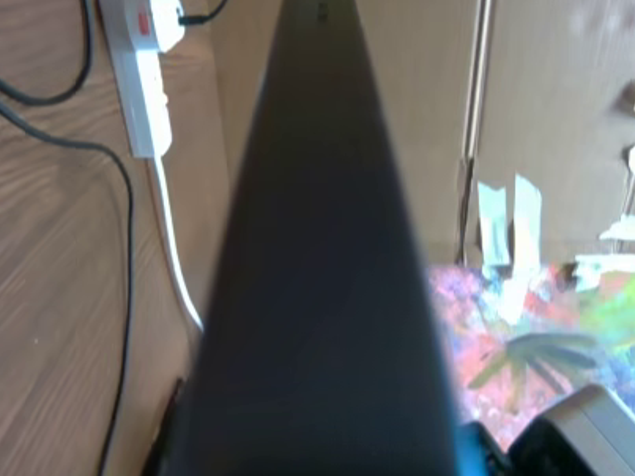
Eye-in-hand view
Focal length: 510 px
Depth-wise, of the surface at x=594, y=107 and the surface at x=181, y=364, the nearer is the surface at x=181, y=364.
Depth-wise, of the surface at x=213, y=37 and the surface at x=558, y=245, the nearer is the surface at x=213, y=37.
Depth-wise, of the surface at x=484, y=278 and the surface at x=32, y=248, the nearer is the surface at x=32, y=248.
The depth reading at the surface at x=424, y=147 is thirty-six inches.
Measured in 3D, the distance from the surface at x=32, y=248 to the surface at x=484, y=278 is thirty-four inches.
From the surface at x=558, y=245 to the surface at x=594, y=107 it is eleven inches.
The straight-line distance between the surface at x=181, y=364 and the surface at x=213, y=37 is twenty-one inches.
